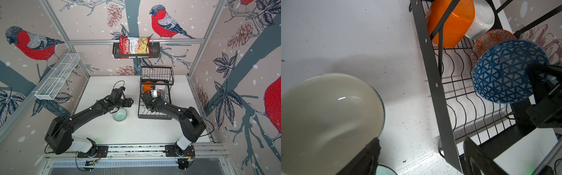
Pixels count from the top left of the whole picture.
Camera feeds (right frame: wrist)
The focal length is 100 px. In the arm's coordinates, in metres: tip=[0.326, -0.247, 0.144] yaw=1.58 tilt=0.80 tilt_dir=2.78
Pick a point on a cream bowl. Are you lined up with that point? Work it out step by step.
Cream bowl: at (326, 118)
Going straight down, the gripper lands at: (398, 127)
Error right in the image ~ -0.118 m
Error up in the image ~ 0.020 m
Image right, in the arm's axes = (cos(yaw), sin(yaw)) = (cos(1.58), sin(1.58)) = (-0.009, 1.000)
Image up, in the arm's axes = (-sin(yaw), cos(yaw)) = (-1.000, -0.009)
Move = error right * image right + error up * image up = -0.118 * (-0.009, 1.000) + 0.020 * (-1.000, -0.009) = (-0.019, -0.118) m
New position = tip + move = (0.326, -0.247) + (-0.019, -0.118) = (0.307, -0.365) m
Distance to move = sqrt((-0.019)**2 + (-0.118)**2) = 0.120 m
Lined up (within 0.02 m)? 0.120 >= 0.02, so no
